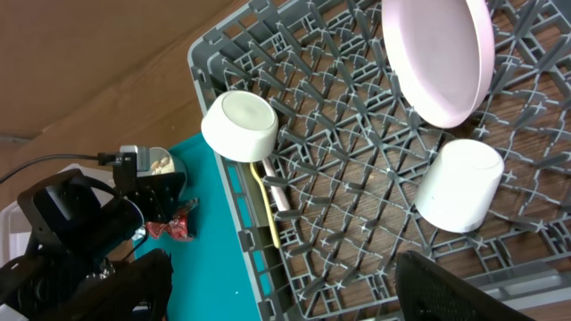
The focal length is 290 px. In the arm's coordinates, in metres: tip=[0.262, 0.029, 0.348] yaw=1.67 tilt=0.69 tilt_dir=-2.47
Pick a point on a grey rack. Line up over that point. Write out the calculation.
Grey rack: at (379, 142)
Going straight down, the gripper lands at: (383, 216)
Offset right in the image: about -0.001 m
Offset up in the image: about 0.104 m
Image right, in the arm's axes = (cos(yaw), sin(yaw)) = (cos(1.67), sin(1.67)) = (-0.099, 0.995)
Image up, in the arm's axes = (-sin(yaw), cos(yaw)) = (-0.995, -0.099)
Move = offset right * image right + offset up * image up = -0.001 * (-0.099, 0.995) + 0.104 * (-0.995, -0.099) = (-0.103, -0.011) m
Target = tip + move = (0.262, 0.029) + (-0.103, -0.011) = (0.159, 0.018) m
Distance to move = sqrt((-0.103)^2 + (-0.011)^2) = 0.104 m
Already lined up (within 0.02 m)? 0.104 >= 0.02, so no
